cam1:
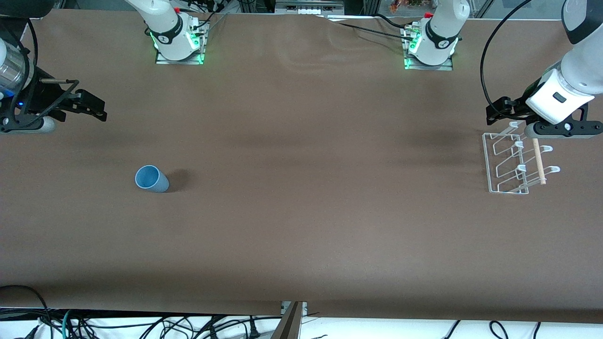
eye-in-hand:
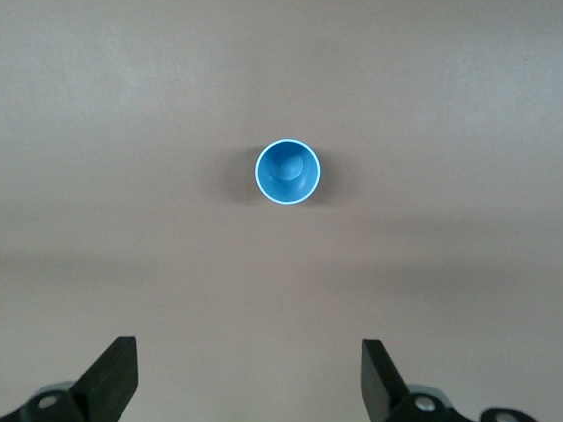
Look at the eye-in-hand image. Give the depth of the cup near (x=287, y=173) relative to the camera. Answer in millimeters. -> 560 millimeters.
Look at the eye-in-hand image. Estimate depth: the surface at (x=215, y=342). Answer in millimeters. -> 618 millimeters.
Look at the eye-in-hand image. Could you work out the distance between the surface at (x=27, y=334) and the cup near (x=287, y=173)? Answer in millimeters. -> 502 millimeters.
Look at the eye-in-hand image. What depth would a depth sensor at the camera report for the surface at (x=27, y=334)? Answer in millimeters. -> 618 millimeters.
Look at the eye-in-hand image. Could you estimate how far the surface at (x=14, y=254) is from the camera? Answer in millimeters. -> 588 millimeters.
